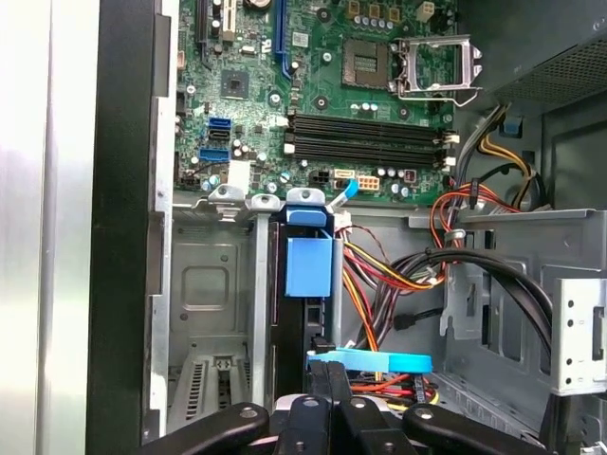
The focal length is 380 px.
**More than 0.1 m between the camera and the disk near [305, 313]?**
Yes.

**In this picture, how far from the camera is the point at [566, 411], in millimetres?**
About 208 mm.

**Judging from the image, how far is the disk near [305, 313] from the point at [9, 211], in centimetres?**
About 25.3 cm.

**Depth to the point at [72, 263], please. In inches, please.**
About 11.3 in.

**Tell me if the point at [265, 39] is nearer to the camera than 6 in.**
No.

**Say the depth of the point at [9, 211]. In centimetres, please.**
About 27.9 cm.

